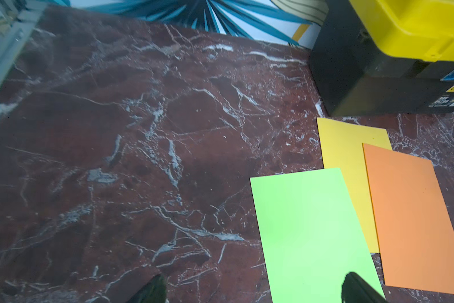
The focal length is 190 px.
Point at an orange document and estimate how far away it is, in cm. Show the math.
Pixel: (423, 262)
Edge pixels: (408, 154), (430, 290)
Span in the image = sqrt((430 - 408)^2 + (290 - 154)^2) = 138 px
True span ≈ 21.0 cm
Depth = focal length * true span / span in the image = 190 * 21.0 / 138 = 28.9 cm
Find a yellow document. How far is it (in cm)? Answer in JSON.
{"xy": [342, 138], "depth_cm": 34.0}
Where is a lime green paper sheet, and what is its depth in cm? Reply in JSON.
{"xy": [314, 244], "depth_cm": 25.6}
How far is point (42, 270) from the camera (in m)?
0.188
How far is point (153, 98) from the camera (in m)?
0.291
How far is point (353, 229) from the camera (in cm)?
27.6
